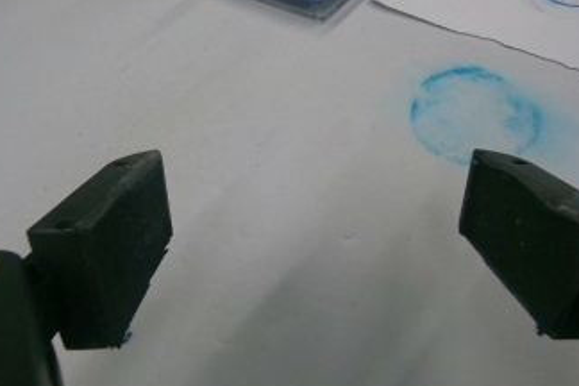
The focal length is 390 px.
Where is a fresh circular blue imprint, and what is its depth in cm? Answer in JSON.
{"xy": [470, 113], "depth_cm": 14.4}
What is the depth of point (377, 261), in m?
0.12
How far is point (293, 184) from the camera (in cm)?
14.2
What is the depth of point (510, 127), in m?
0.14
